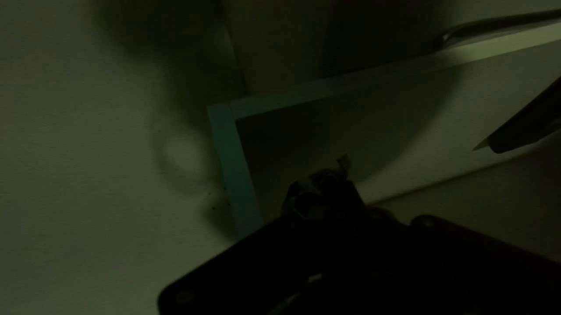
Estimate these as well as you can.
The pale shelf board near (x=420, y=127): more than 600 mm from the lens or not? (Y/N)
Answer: N.
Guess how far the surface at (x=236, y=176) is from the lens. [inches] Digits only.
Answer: 6.4
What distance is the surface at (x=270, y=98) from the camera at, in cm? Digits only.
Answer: 18.4
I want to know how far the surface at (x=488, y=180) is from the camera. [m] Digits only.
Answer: 0.585
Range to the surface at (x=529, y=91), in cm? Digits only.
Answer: 28.7
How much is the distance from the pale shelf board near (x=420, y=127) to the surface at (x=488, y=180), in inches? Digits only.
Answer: 15.5
